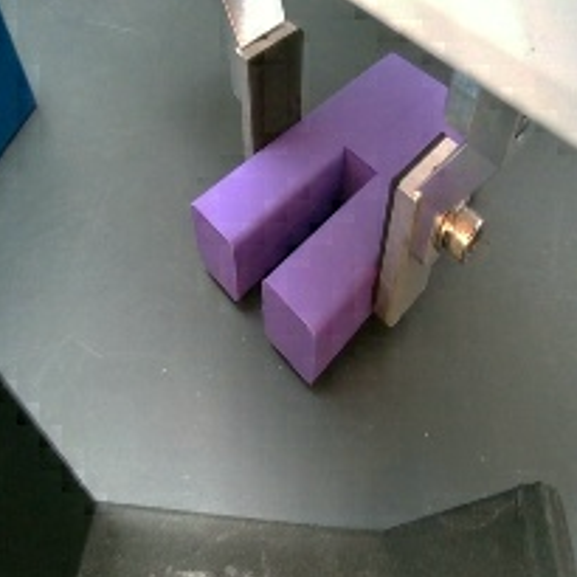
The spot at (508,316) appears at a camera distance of 5.7 inches.
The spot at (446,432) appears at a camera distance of 4.9 inches.
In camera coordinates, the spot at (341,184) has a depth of 6.7 inches.
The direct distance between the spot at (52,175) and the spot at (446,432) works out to 6.4 inches.
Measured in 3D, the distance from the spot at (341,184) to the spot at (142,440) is 3.9 inches.
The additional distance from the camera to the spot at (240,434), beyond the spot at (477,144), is 0.8 inches.
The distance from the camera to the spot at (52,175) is 7.0 inches.
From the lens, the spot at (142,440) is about 4.9 inches away.
